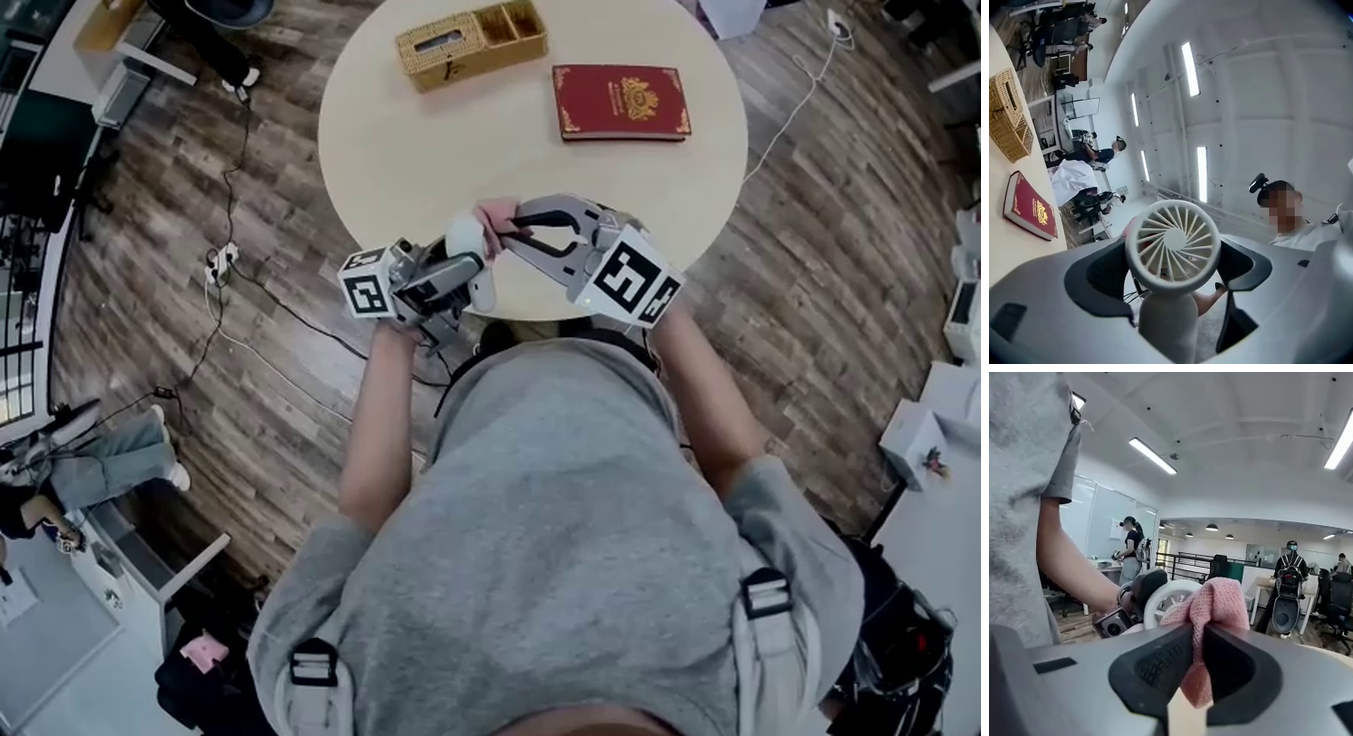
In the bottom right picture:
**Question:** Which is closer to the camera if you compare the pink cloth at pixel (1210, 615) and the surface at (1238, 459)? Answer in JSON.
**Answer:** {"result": "pink cloth at pixel (1210, 615)"}

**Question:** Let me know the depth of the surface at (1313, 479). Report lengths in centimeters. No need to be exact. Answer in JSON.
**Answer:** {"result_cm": 193}

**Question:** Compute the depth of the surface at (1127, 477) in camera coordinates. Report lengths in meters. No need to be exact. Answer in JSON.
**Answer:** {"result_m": 3.53}

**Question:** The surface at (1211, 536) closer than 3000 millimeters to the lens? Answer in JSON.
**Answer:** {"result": false}

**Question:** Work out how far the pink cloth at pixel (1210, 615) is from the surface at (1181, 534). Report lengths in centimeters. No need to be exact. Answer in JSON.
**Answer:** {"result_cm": 564}

